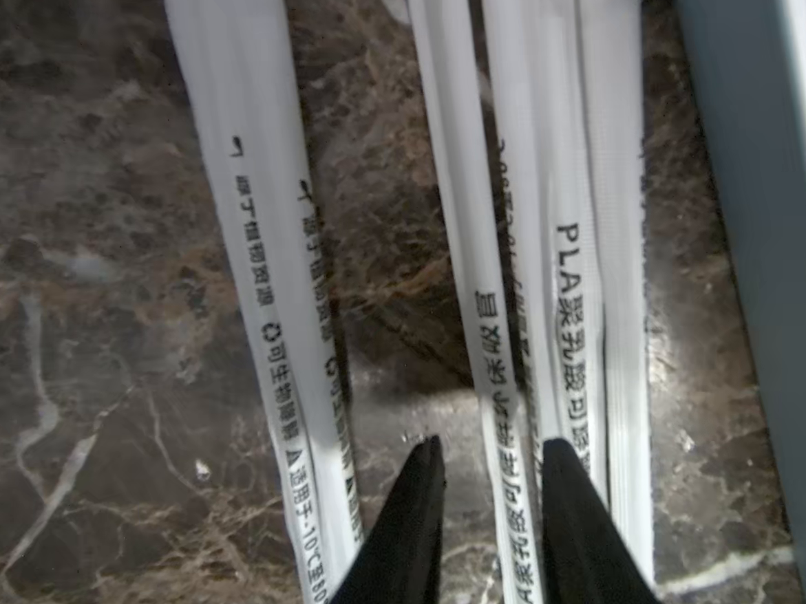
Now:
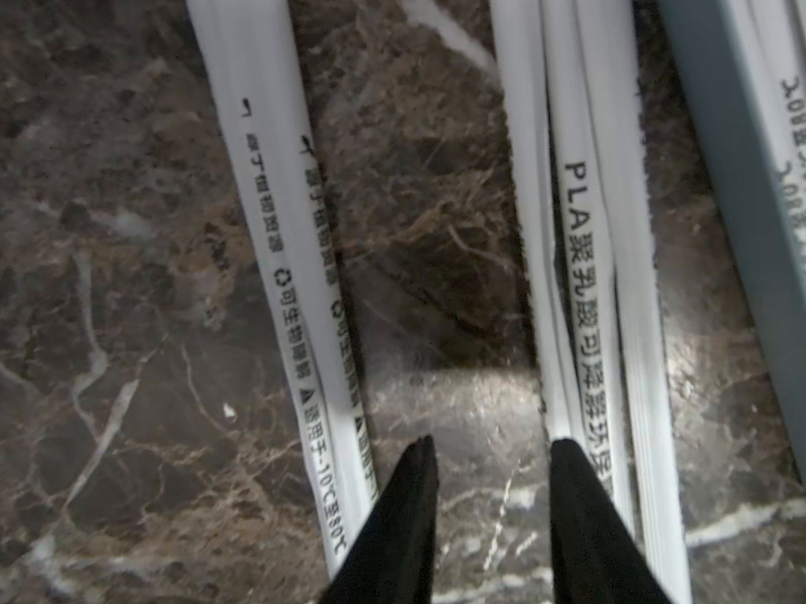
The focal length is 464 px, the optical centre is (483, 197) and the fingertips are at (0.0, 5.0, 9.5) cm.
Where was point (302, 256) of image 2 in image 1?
[294, 309]
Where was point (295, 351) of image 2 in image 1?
[283, 410]
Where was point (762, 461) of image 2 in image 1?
[753, 512]
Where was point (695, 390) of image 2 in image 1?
[695, 445]
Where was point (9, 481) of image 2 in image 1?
out of view
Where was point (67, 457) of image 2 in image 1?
[7, 518]
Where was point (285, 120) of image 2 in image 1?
[281, 159]
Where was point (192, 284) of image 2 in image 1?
[164, 333]
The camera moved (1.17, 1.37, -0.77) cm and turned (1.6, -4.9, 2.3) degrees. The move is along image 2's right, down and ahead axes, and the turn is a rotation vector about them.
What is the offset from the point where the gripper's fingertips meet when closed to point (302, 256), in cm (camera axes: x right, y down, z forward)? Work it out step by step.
In image 1: (294, 309)
Lens distortion: small
With the camera's turn undone = (294, 309) rotated by (-1.6, 4.9, -2.3) degrees = (342, 326)
Parallax in y = 326 - 256 = 70 px
Pixels from centre = 326 - 197 = 129 px
Depth = (focal length · move down - pixels from centre · move ahead) / parallax = (464 · 1.37 - 129 · (-0.77)) / 70 = (635.68 - (-99.33)) / 70 = 735.01 / 70 = 10.5 cm
Right of the camera = (x - centre x) · depth / focal length = (302 - 483) · 10.5 / 464 = -4.1 cm
Down from the camera = (y - centre y) · depth / focal length = (256 - 197) · 10.5 / 464 = 1.3 cm
Offset = (right, down, depth) - fingertips = (-4.1, 1.3, 10.5) - (0.0, 5.0, 9.5) = (-4.1, -3.7, 1.0) cm
Is that point where the fingertips would close? no
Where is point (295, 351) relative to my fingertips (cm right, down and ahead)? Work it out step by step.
In image 1: (283, 410)
Lens distortion: small
With the camera's turn undone = (283, 410) rotated by (-1.6, 4.9, -2.3) degrees = (335, 426)
Parallax in y = 426 - 351 = 75 px
Pixels from centre = 426 - 197 = 229 px
Depth = (focal length · move down - pixels from centre · move ahead) / parallax = (464 · 1.37 - 229 · (-0.77)) / 75 = (635.68 - (-176.33)) / 75 = 812.01 / 75 = 10.8 cm
Right of the camera ≈ -4.4 cm
Down from the camera ≈ 3.3 cm
Offset = (right, down, depth) - fingertips = (-4.4, 3.3, 10.8) - (0.0, 5.0, 9.5) = (-4.4, -1.7, 1.3) cm
Is that point where the fingertips would close? no
